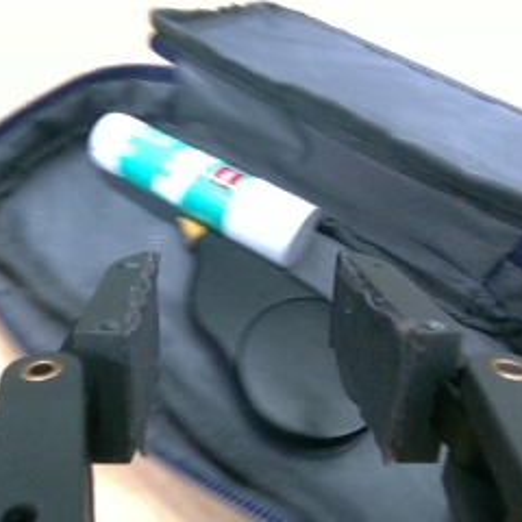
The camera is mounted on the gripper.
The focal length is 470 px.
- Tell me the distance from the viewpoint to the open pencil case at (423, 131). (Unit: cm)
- I'd say 16.3 cm.
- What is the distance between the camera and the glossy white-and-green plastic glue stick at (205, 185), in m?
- The camera is 0.178 m from the glossy white-and-green plastic glue stick at (205, 185).
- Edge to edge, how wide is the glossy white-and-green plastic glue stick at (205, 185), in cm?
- About 2.4 cm across.
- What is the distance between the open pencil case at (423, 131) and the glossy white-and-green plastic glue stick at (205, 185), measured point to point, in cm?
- About 7.9 cm, straight-line.
